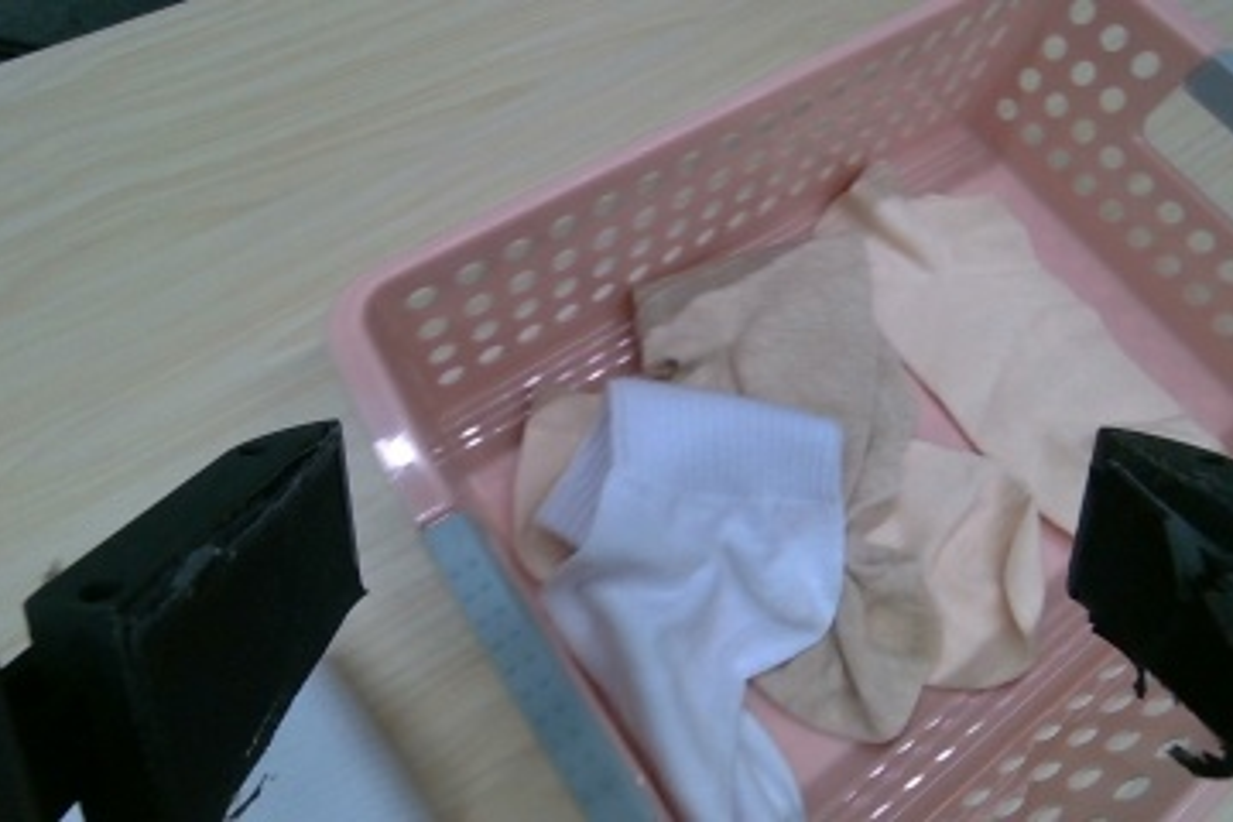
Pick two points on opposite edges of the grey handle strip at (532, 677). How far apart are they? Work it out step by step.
Physical size ≈ 1.2 cm
Opposite edges: (512, 691), (561, 660)
Size in pixels = √((561 − 512)² + (691 − 660)²) = 58 px
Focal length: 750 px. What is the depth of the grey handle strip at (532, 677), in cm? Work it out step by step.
Depth = focal length × physical size / size in pixels = 750 × 1.2 / 58 = 15.5 cm
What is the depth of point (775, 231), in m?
0.298
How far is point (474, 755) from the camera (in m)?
0.226
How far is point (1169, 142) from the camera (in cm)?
34.5
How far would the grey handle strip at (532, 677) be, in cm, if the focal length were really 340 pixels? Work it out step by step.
Depth = focal length × physical size / size in pixels = 340 × 1.2 / 58 = 7.0 cm
